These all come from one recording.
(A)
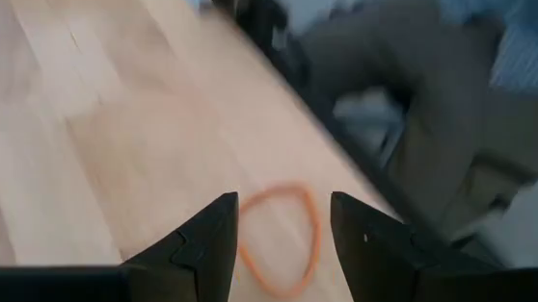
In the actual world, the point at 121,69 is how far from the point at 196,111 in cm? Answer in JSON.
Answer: {"value_cm": 6.6}
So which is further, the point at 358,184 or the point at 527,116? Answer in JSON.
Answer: {"value": "point at 527,116"}
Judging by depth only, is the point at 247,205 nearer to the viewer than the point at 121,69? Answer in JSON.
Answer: {"value": true}
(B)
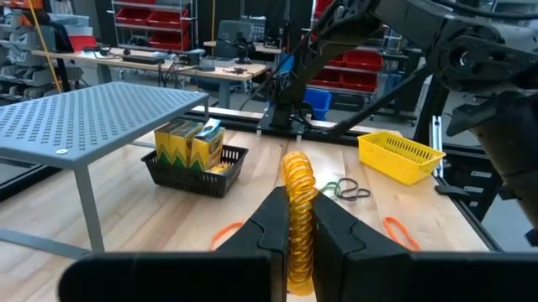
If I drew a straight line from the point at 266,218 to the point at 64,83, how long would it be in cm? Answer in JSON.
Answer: {"value_cm": 312.4}
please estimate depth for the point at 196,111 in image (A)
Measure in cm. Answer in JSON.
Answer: {"value_cm": 21.8}
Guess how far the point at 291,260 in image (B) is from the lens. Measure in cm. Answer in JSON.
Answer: {"value_cm": 8.4}
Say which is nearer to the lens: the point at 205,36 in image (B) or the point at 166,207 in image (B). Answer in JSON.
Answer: {"value": "point at 166,207 in image (B)"}
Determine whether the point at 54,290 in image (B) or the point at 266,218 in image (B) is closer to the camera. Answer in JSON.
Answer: {"value": "point at 266,218 in image (B)"}
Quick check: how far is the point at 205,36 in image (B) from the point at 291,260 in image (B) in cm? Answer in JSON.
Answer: {"value_cm": 438.0}
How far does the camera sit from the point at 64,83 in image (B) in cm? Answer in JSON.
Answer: {"value_cm": 247.0}
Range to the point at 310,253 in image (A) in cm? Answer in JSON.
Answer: {"value_cm": 18.1}
